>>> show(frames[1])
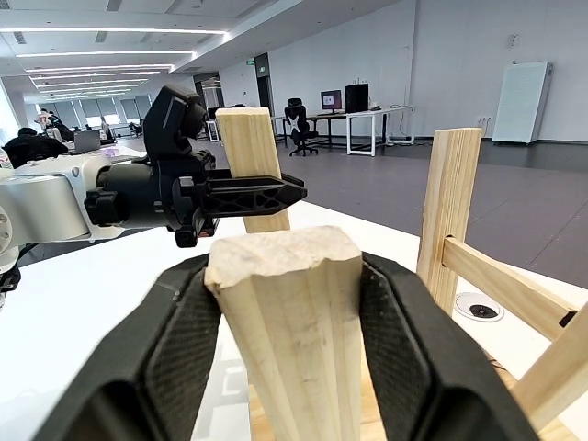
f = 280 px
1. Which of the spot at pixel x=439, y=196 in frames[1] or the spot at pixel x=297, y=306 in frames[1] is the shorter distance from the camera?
The spot at pixel x=297, y=306 in frames[1]
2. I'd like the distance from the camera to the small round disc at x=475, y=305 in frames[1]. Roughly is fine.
Roughly 37 centimetres
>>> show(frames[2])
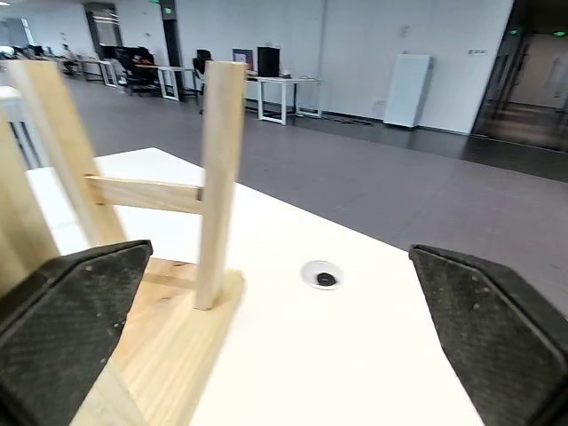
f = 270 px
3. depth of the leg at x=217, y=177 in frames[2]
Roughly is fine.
Roughly 21 centimetres
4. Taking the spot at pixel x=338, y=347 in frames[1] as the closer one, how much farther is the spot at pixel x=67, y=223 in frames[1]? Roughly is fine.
Roughly 10 centimetres
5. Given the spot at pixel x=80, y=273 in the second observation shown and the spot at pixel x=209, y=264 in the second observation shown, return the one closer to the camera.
The spot at pixel x=80, y=273 in the second observation shown
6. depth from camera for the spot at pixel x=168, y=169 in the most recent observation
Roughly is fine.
Roughly 66 centimetres
